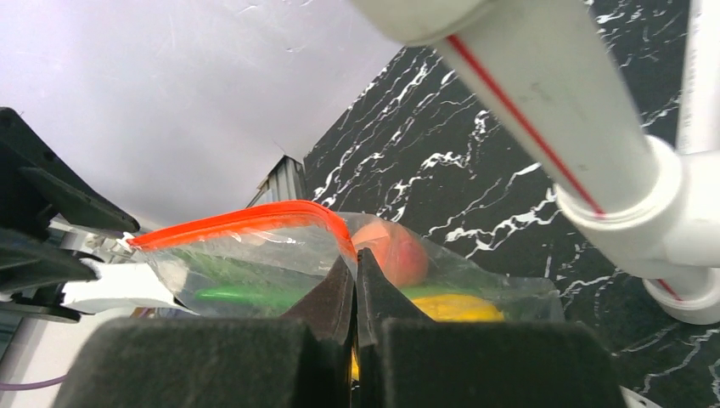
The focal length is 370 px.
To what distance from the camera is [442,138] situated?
1.427 ft

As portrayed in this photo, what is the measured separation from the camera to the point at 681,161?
10.3cm

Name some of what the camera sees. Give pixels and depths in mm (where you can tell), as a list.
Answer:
- yellow banana (459,308): 211 mm
- zipper (247,221)

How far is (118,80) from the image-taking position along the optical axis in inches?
22.19

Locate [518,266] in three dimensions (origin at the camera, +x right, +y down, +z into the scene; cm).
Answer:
(13.2, 4.9, 30.7)

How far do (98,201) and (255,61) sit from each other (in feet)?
1.271

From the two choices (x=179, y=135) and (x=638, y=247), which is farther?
(x=179, y=135)

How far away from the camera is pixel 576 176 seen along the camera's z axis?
9.5 centimetres

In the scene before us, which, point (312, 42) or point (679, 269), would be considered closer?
point (679, 269)

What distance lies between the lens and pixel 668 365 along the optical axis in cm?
21.6

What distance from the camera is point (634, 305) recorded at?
239 mm

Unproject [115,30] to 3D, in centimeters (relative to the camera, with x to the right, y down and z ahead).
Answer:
(-34.9, -25.3, 51.9)

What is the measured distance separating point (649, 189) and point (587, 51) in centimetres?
5.6

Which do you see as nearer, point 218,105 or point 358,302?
point 358,302

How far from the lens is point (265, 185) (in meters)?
0.766

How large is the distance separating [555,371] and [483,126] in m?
0.398

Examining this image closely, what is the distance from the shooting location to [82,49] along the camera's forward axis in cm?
52.6

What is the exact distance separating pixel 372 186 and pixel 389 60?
23.9 centimetres
